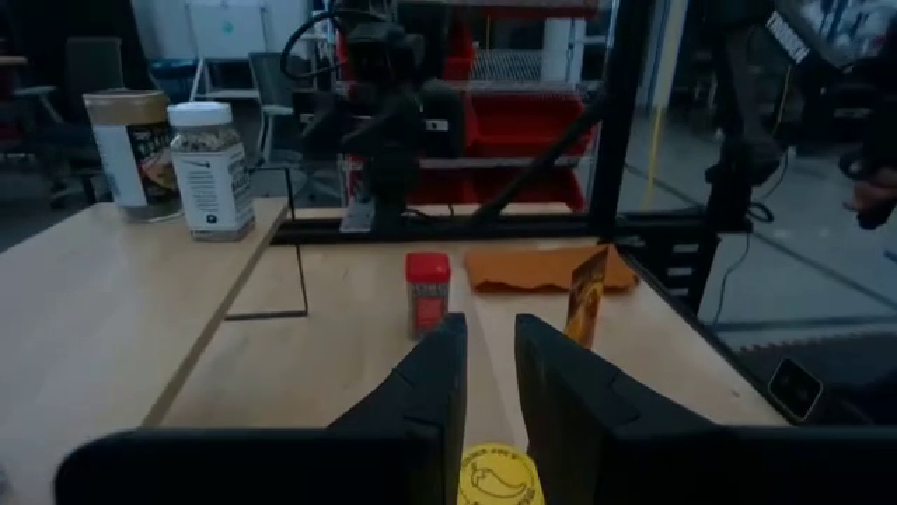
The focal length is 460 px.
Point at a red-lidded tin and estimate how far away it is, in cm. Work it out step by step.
Pixel: (428, 267)
Edges: (409, 294), (447, 294)
Size in pixels = 447 - 409 = 38 px
Real size: about 3.9 cm
Distance = focal length * real size / size in pixels = 460 * 3.9 / 38 = 47.2 cm
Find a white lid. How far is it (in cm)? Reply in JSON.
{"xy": [191, 112], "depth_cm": 33.2}
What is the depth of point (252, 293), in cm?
58.0
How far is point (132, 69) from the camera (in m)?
3.645
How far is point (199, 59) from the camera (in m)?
4.143
